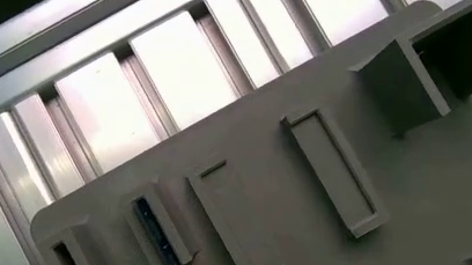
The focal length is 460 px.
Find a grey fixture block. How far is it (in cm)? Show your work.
Pixel: (317, 133)
Endpoints: (303, 112), (374, 228)
Apparent span = √((374 − 303)² + (228 − 112)²) = 136 px
Physical span ≈ 5.5 cm
Depth = focal length × physical span ÷ apparent span = 460 × 5.5 ÷ 136 = 18.6 cm
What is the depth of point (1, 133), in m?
0.211
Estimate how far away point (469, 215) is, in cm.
19.6
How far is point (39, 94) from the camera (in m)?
0.213
